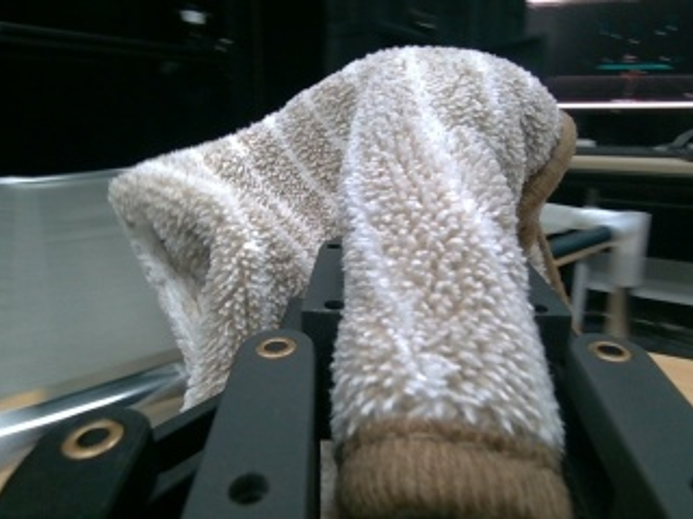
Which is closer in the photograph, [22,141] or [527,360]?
[527,360]

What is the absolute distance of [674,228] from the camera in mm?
1578

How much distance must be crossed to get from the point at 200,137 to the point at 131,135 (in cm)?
20.7

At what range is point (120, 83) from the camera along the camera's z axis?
130.0 centimetres

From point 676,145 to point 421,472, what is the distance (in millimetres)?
1697

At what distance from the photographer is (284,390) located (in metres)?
0.065

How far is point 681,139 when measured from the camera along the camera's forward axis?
141.1 centimetres

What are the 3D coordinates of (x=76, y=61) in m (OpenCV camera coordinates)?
(-0.664, -0.490, 1.200)

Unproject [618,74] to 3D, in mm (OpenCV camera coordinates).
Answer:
(851, -580, 1413)

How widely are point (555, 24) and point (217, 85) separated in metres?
1.079

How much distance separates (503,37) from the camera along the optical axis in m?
1.901

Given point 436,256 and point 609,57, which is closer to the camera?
point 436,256

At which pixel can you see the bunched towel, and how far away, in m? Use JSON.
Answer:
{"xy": [427, 249], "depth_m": 0.077}

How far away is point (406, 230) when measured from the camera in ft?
0.263

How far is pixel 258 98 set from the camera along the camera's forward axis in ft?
5.066

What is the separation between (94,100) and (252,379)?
4.670ft

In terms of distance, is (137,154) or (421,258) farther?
(137,154)

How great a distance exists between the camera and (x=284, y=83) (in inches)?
58.95
